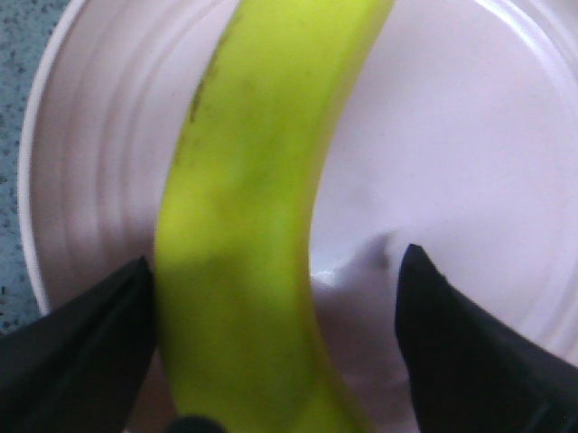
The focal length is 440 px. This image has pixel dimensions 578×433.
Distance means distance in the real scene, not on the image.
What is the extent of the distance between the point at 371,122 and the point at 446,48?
0.035m

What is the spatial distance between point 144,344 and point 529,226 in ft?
0.403

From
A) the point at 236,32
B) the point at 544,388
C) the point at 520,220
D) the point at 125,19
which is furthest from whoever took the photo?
the point at 520,220

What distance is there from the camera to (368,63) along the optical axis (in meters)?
0.147

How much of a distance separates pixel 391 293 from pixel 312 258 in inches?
1.08

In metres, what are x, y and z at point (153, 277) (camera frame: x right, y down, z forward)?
(-0.033, 0.020, 0.107)

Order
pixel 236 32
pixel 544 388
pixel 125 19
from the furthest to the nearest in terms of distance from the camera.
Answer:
pixel 125 19, pixel 236 32, pixel 544 388

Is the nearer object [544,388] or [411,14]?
[544,388]

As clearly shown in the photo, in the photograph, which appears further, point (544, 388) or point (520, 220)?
point (520, 220)

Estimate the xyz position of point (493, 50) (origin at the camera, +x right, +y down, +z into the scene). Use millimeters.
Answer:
(68, -48, 149)

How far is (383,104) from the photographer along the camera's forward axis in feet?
0.482

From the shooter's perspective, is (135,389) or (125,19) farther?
(125,19)

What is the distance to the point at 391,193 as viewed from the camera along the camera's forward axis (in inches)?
5.71

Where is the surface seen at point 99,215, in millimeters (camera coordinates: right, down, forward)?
(-54, 5, 127)

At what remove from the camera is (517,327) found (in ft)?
0.470

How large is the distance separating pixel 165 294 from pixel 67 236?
0.128 ft

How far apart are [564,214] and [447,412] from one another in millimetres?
86

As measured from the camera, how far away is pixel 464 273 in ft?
0.472

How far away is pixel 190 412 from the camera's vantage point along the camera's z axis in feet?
0.331

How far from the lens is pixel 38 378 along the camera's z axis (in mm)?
67

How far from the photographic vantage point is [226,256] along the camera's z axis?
9.5 centimetres

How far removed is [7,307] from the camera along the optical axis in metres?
0.138

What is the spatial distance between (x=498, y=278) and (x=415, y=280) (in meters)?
0.047
